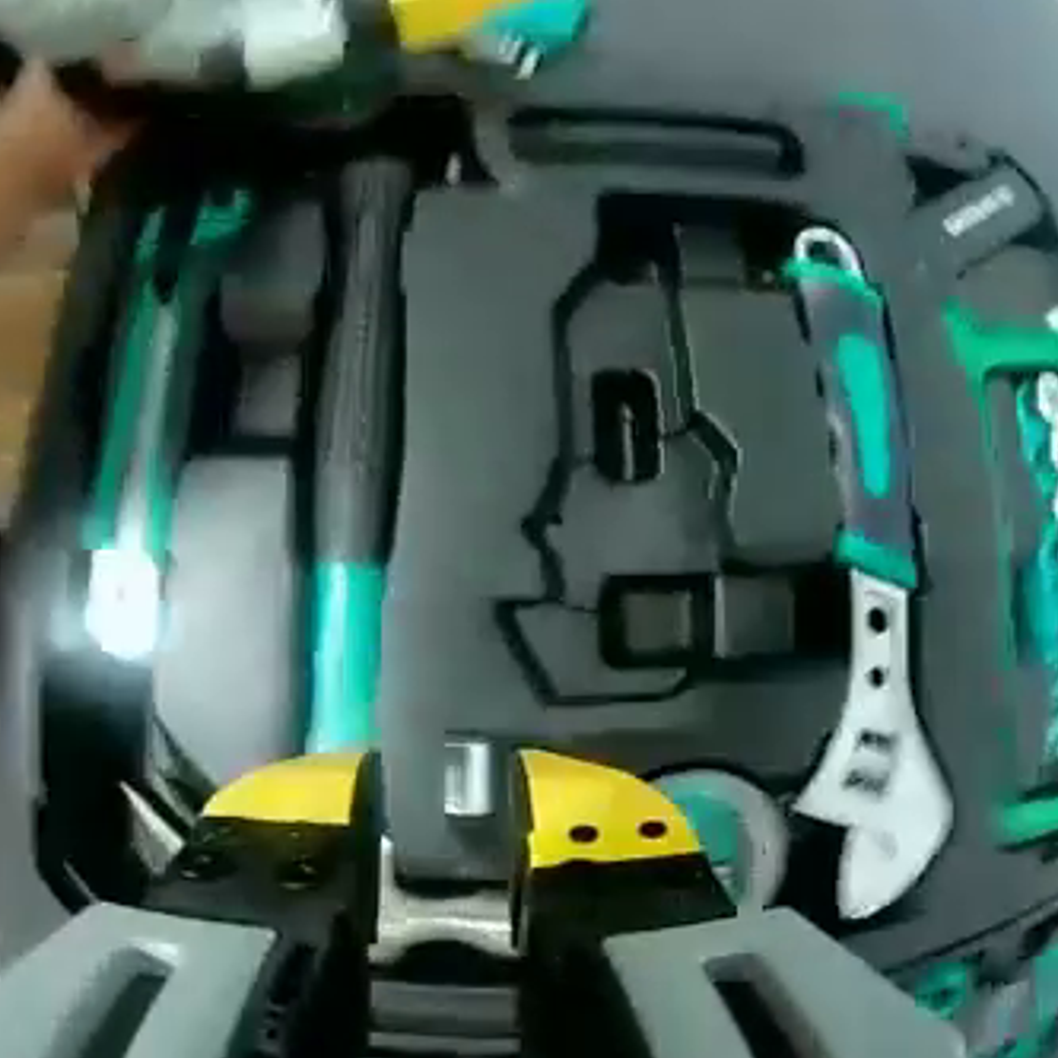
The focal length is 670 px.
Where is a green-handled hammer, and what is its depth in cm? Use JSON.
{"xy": [344, 541], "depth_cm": 16.5}
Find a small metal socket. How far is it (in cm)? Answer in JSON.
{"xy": [462, 773], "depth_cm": 14.3}
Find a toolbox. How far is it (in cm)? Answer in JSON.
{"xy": [487, 319], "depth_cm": 17.7}
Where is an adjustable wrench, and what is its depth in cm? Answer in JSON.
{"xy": [859, 611], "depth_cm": 15.0}
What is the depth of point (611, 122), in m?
0.199
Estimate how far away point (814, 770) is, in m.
0.137
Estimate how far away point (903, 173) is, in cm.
18.8
